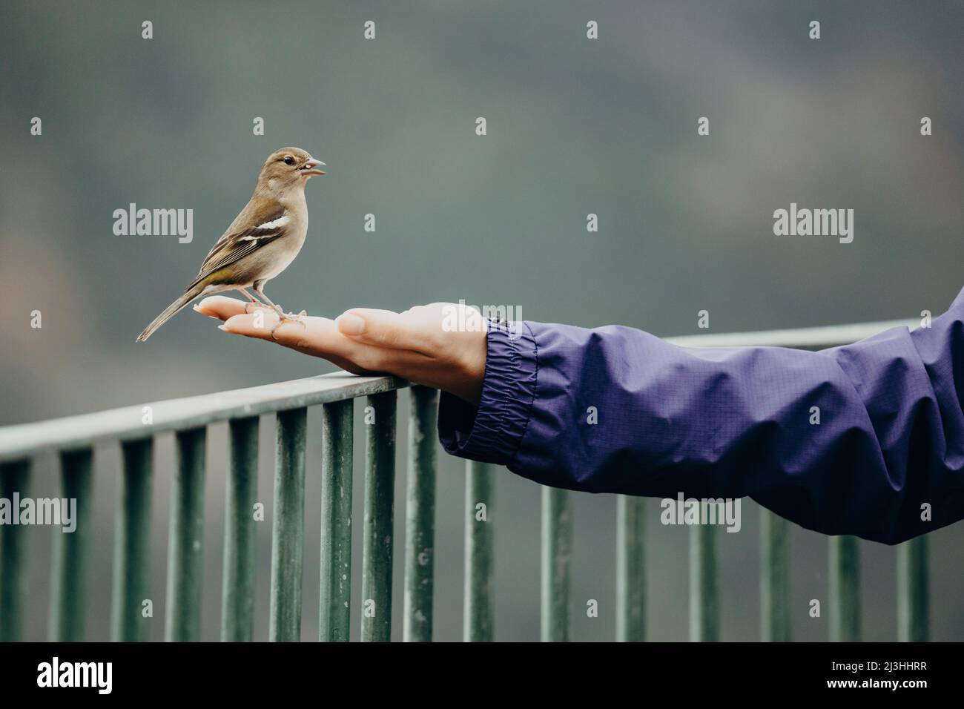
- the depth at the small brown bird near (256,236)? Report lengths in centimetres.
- 91.7 cm
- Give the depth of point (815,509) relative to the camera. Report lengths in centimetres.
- 68.4 cm
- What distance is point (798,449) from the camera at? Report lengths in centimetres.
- 67.0 cm
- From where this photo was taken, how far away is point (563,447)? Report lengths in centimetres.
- 65.2 cm
